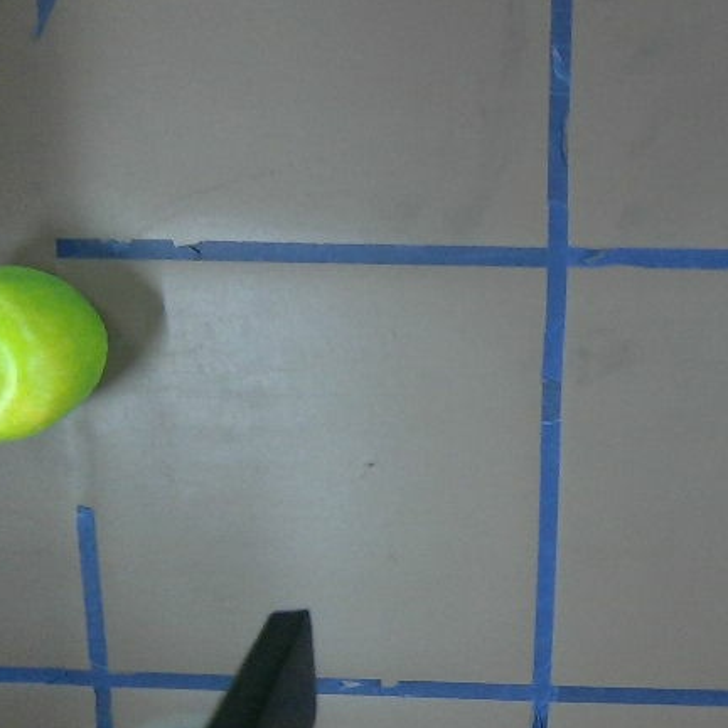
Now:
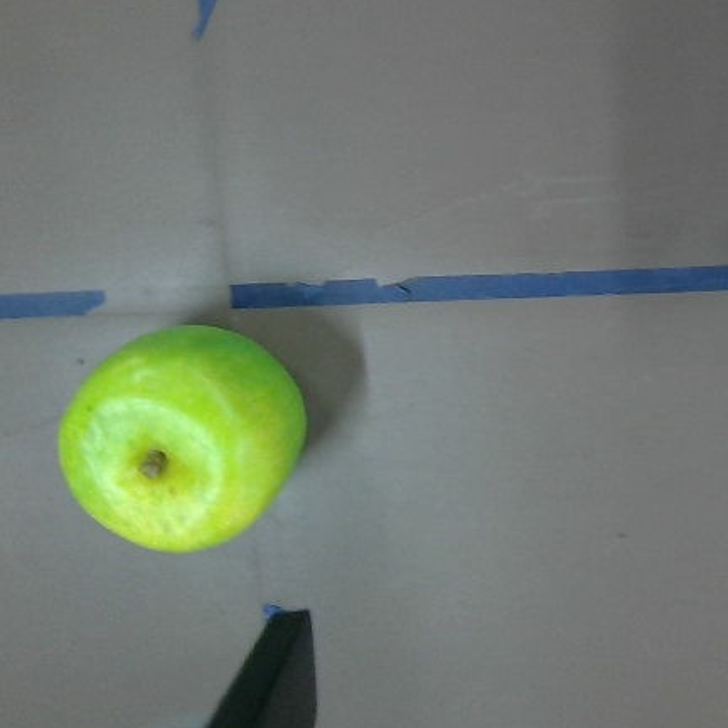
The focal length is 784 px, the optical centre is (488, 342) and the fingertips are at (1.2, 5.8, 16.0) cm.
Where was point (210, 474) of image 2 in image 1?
[5, 377]
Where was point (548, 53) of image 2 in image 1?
[314, 64]
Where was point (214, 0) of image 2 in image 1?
[50, 10]
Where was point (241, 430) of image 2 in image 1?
[33, 345]
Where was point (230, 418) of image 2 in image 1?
[23, 335]
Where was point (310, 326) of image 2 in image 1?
[120, 275]
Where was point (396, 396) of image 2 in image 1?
[189, 337]
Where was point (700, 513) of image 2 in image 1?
[436, 449]
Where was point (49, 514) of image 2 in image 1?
out of view
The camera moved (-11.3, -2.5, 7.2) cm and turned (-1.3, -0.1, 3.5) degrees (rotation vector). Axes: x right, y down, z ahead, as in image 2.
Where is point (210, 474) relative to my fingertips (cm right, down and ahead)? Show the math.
In image 1: (5, 377)
Lens distortion: small
Corrected for the turn = (5, 377) rotated by (1.3, 0.1, -3.5) degrees = (10, 388)
Disparity in x = 10 - 210 = -200 px
Pixels from centre = 10 - 488 = -478 px
Depth = (focal length * move right - pixels from centre * move ahead) / disparity = (784 * (-11.3) - (-478) * 7.2) / (-200) = (-8859.2 - (-3441.6)) / (-200) = -5417.6 / (-200) = 27.1 cm
Right of the camera = (x - centre x) * depth / focal length = (210 - 488) * 27.1 / 784 = -9.6 cm
Down from the camera = (y - centre y) * depth / focal length = (474 - 342) * 27.1 / 784 = 4.6 cm
From the fingertips = (right, down, depth) - fingertips = (-9.6, 4.6, 27.1) - (1.2, 5.8, 16.0) = (-10.8, -1.2, 11.1) cm
If I closed now, would that point be between the fingertips? no
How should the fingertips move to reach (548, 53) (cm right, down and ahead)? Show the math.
In image 1: (314, 64)
Lens distortion: small
Corrected for the turn = (314, 64) rotated by (1.3, 0.1, -3.5) degrees = (297, 55)
Disparity in x = 297 - 548 = -251 px
Pixels from centre = 297 - 488 = -191 px
Depth = (focal length * move right - pixels from centre * move ahead) / disparity = (784 * (-11.3) - (-191) * 7.2) / (-251) = (-8859.2 - (-1375.2)) / (-251) = -7484 / (-251) = 29.8 cm
Right of the camera = (x - centre x) * depth / focal length = (548 - 488) * 29.8 / 784 = 2.3 cm
Down from the camera = (y - centre y) * depth / focal length = (53 - 342) * 29.8 / 784 = -11.0 cm
From the fingertips = (right, down, depth) - fingertips = (2.3, -11.0, 29.8) - (1.2, 5.8, 16.0) = (1.1, -16.8, 13.8) cm
If I closed now, would that point be between the fingertips? no
